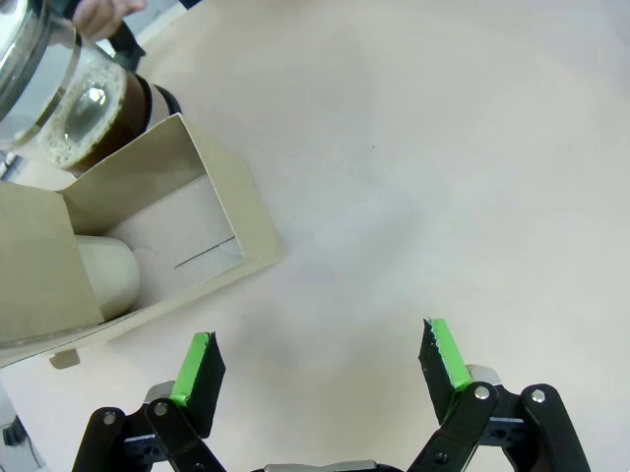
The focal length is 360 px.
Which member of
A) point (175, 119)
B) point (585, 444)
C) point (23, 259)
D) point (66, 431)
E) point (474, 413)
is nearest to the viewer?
point (474, 413)

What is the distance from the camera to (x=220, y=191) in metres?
0.165

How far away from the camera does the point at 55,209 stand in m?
0.160

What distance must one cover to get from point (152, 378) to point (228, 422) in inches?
2.85

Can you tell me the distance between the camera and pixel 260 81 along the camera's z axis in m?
0.260

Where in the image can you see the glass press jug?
(55,93)

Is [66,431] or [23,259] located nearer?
[23,259]

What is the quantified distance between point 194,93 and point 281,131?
8.6 centimetres

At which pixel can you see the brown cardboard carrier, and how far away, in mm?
(186, 212), 259 mm

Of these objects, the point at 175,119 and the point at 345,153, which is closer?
the point at 175,119

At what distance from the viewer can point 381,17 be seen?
252mm

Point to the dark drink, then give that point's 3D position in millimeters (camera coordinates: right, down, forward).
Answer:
(130, 97), at (-106, -83, 176)

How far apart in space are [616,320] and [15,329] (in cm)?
38.0

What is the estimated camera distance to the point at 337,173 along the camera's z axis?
24.7 cm

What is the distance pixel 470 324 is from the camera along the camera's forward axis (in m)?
0.226

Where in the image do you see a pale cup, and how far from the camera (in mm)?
(105, 277), 206 mm

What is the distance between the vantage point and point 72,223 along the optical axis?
21.1 centimetres

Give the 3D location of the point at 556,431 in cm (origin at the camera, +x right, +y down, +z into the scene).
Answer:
(6.2, 4.9, 6.7)

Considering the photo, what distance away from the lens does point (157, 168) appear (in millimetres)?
210

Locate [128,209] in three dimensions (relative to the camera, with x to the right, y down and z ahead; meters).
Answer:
(-0.141, -0.024, 0.245)

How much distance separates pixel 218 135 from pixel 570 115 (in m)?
0.286
